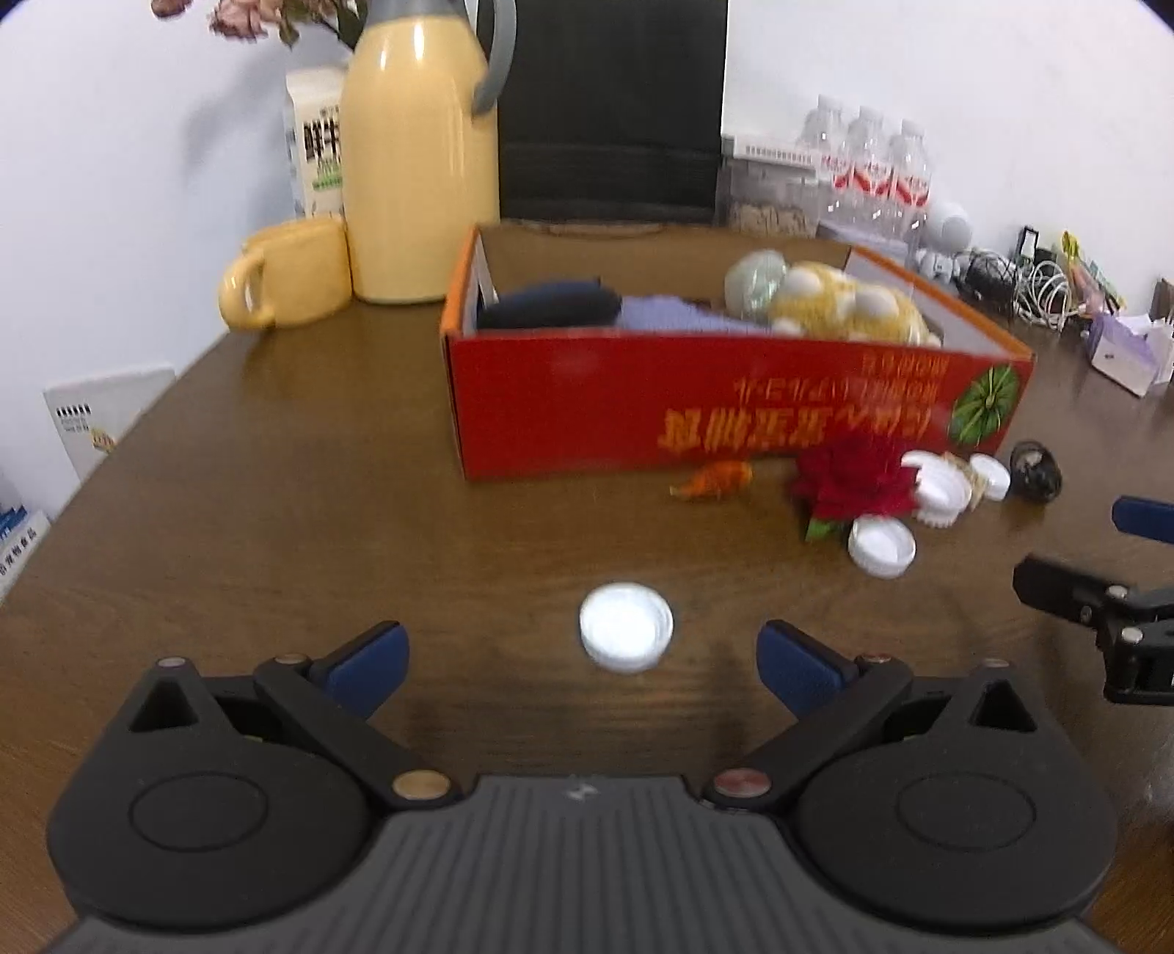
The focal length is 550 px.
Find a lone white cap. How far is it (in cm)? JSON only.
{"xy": [626, 626], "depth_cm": 17.7}
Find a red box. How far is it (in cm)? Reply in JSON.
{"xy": [734, 397], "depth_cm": 22.8}
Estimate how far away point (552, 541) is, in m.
0.216
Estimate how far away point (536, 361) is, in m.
0.206
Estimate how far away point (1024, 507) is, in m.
0.240
